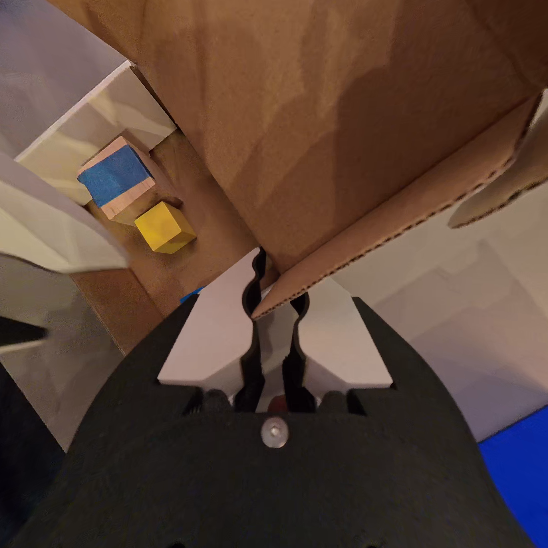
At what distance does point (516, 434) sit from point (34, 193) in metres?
0.281

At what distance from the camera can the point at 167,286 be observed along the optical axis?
18.7 cm

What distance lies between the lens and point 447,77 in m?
0.061

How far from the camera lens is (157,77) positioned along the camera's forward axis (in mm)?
121

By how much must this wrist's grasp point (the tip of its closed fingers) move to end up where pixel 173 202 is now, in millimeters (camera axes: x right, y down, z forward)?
(-77, -40, 22)

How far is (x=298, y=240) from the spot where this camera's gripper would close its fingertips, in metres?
0.044

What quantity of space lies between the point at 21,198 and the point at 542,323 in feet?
0.913

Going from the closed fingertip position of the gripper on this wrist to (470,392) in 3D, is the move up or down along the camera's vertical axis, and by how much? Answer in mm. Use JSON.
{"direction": "down", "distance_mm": 100}

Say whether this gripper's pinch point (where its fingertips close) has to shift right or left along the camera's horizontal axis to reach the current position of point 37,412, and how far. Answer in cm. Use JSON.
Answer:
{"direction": "left", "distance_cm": 20.9}

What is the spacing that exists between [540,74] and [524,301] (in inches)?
6.76

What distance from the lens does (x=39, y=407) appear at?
0.664 feet

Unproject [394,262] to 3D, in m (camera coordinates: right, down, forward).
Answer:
(0.089, -0.008, 0.170)

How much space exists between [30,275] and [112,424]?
230 millimetres

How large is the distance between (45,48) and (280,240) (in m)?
0.273

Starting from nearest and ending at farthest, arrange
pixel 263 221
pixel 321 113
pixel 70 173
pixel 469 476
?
pixel 469 476
pixel 321 113
pixel 263 221
pixel 70 173

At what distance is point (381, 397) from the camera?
60 millimetres

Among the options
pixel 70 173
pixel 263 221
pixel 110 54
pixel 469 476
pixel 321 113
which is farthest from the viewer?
pixel 110 54

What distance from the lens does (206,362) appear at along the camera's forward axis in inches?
2.70

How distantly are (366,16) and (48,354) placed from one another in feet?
0.978

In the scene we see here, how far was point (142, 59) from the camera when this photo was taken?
12.2cm

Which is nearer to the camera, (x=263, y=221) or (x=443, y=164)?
(x=443, y=164)

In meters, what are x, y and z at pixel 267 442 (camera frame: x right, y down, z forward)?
(-0.002, 0.036, 0.049)

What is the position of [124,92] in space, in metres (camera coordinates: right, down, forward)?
(-0.089, -0.108, 0.136)

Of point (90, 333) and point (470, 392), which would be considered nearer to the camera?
point (470, 392)

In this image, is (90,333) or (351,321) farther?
(90,333)

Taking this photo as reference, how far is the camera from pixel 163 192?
0.519 feet

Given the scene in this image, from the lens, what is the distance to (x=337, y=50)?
73mm
